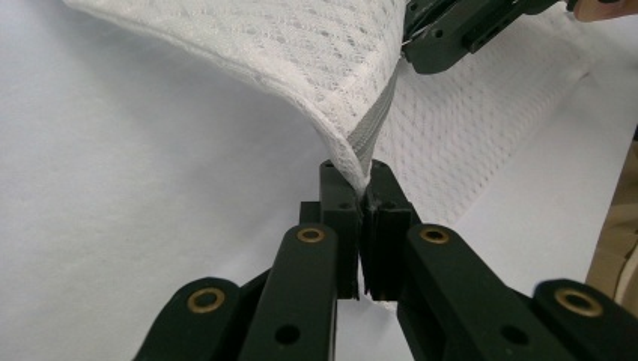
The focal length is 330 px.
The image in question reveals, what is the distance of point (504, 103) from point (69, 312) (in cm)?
22.7

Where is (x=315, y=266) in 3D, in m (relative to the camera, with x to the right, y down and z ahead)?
(-0.001, 0.017, 0.063)

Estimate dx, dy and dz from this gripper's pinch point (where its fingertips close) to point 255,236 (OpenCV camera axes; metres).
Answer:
(-0.034, 0.019, 0.011)

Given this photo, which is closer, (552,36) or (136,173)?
(136,173)

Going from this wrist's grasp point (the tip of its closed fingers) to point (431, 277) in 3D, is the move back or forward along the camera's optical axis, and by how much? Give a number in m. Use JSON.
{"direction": "back", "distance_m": 0.050}

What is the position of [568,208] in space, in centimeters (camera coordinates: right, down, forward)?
(14.8, 1.6, 19.2)

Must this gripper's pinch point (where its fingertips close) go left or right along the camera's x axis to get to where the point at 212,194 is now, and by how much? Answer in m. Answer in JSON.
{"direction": "left", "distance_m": 0.050}

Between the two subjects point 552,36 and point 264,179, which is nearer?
point 264,179

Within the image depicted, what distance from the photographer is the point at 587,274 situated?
0.186 m

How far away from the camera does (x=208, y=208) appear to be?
120 mm

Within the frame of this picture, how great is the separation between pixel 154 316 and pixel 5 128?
0.078m

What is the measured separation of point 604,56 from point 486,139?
163 millimetres

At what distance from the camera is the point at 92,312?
0.327ft

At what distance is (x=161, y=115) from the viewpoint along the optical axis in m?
0.123

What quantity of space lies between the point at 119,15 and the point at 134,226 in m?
0.076

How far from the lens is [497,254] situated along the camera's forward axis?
0.164 meters

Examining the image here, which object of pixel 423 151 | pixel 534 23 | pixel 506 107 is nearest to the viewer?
pixel 423 151

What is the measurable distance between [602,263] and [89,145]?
0.268 meters

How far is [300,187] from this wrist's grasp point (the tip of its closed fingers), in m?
0.029

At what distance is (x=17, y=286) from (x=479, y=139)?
20.2 cm

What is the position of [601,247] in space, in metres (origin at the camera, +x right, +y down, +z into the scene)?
(0.170, 0.040, 0.196)

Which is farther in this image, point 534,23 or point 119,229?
point 534,23

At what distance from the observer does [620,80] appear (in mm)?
250

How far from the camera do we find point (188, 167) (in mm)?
122

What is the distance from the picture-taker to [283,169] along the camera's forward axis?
0.439 ft

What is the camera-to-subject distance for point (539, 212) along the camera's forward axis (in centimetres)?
18.3

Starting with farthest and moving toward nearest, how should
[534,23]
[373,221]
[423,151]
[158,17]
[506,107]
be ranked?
1. [534,23]
2. [506,107]
3. [423,151]
4. [158,17]
5. [373,221]
